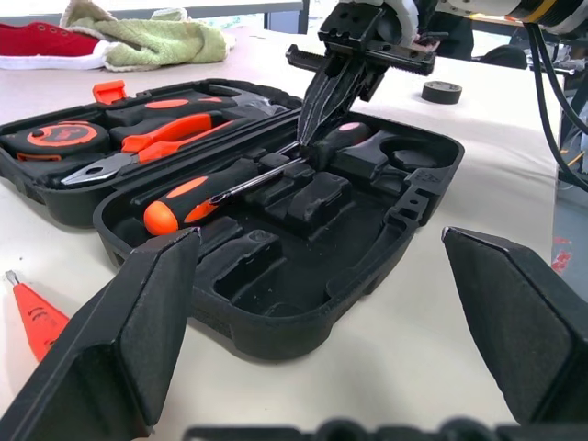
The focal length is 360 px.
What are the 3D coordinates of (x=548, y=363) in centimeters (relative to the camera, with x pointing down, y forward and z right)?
(2.5, 6.3, 4.5)

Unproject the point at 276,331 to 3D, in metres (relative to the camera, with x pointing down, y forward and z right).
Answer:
(0.039, 0.129, -0.006)

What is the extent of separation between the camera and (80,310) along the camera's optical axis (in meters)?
0.063

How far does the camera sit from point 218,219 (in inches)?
8.16

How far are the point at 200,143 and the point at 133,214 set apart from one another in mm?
77

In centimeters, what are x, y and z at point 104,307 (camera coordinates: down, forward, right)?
(1.5, 6.3, -3.3)

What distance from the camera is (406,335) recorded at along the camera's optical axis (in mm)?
159

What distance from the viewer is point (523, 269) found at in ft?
0.233

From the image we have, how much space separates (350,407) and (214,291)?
6.7 cm

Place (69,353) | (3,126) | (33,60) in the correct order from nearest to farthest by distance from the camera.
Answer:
(69,353) → (3,126) → (33,60)

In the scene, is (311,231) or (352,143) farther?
(352,143)

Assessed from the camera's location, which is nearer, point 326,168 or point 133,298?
point 133,298

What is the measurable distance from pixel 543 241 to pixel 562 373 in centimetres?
20.6

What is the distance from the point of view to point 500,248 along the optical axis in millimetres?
78

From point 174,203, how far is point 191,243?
0.107m

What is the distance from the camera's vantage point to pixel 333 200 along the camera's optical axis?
21.9 cm

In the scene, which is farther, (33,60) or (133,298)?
(33,60)

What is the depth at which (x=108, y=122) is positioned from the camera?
11.47 inches

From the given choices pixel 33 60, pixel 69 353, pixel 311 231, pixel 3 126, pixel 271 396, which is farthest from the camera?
pixel 33 60

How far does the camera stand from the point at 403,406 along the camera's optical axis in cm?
13.2

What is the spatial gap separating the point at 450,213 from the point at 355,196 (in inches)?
2.64

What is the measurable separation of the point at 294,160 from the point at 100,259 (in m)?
0.137

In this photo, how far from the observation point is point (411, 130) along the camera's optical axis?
29.0 centimetres
